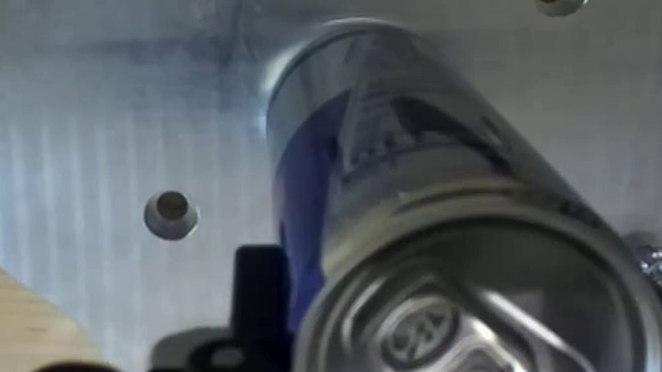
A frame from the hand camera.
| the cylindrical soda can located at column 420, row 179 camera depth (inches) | 5 |
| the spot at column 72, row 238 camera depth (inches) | 10 |
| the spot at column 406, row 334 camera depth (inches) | 5 |
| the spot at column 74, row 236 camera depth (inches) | 10 |
